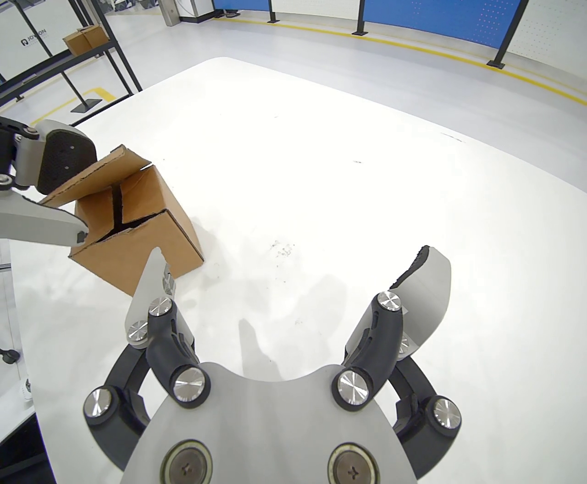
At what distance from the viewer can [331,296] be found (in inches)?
8.19

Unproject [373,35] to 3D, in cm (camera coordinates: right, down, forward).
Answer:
(99.5, -218.1, 214.9)

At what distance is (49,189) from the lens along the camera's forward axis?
0.614ft

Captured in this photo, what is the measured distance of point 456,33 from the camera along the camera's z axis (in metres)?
1.710

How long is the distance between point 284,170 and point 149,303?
0.255 m

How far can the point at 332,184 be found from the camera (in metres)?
0.281

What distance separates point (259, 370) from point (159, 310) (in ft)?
0.433

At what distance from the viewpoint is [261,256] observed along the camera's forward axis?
0.241 m

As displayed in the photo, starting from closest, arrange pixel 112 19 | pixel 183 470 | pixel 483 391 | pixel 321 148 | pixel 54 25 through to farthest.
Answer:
pixel 183 470 → pixel 483 391 → pixel 321 148 → pixel 54 25 → pixel 112 19

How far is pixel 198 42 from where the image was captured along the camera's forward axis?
267.8 centimetres

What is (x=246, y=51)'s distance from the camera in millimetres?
2296

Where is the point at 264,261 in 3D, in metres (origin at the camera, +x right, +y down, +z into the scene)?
(-0.017, 0.023, 0.238)

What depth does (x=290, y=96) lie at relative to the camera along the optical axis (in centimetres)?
41.4

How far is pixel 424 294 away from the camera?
7.2 centimetres

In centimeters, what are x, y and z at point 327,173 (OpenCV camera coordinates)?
(6.2, -8.9, 29.3)

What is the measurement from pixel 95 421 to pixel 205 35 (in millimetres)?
4076

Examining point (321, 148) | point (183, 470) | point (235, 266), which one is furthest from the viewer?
point (321, 148)

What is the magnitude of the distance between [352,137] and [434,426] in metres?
0.344

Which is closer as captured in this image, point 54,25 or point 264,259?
point 264,259

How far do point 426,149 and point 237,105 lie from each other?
34.6 cm

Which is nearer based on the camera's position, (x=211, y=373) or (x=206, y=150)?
(x=211, y=373)

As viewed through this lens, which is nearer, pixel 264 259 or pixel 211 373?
pixel 211 373

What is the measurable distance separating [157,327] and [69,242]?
122 mm
